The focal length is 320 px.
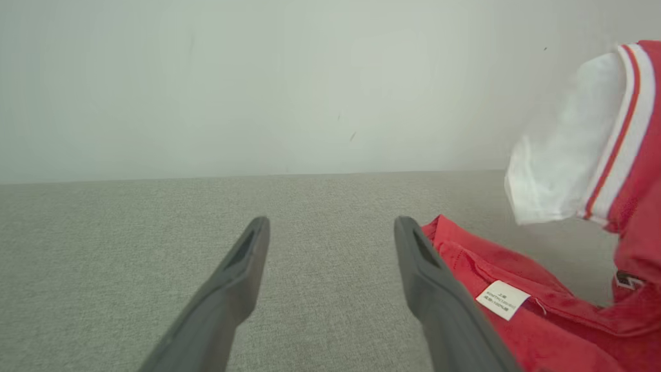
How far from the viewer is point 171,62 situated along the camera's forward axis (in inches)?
16.68

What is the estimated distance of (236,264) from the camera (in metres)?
0.084

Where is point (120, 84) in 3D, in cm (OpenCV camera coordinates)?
(-28.2, -13.6, 41.6)

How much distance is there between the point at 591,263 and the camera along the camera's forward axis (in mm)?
308

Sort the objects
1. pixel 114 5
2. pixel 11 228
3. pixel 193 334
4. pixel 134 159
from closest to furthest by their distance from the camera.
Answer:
pixel 193 334 → pixel 11 228 → pixel 114 5 → pixel 134 159

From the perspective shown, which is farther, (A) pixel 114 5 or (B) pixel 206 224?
(A) pixel 114 5

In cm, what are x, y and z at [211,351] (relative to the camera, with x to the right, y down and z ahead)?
(-2.5, 3.5, 6.6)

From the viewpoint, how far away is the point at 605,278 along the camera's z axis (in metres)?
0.287

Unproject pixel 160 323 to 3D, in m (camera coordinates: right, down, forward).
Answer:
(-0.102, 0.082, 0.184)

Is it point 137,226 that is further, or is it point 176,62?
point 176,62

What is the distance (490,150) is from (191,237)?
637mm

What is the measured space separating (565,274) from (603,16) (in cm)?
61.9

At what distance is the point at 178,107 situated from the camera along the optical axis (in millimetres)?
453

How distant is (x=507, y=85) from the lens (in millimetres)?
614

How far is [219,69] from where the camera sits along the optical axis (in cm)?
44.6

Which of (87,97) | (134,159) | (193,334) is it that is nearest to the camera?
(193,334)

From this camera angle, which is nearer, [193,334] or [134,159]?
[193,334]

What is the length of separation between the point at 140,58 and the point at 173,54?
0.041 m

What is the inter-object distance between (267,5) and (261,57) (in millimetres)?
67

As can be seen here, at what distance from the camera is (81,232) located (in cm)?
24.4

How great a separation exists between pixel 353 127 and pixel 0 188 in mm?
459

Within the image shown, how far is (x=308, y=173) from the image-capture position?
1.869 ft

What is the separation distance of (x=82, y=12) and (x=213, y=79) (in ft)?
0.543
